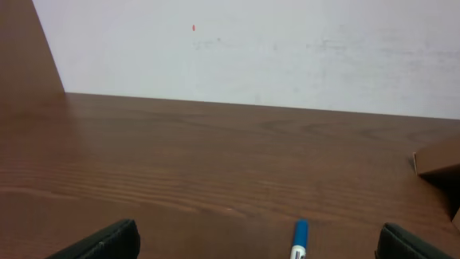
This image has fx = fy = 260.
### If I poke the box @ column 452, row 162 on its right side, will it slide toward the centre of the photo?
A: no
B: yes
B

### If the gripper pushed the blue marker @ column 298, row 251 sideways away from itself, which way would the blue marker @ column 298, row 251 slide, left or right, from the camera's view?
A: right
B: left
A

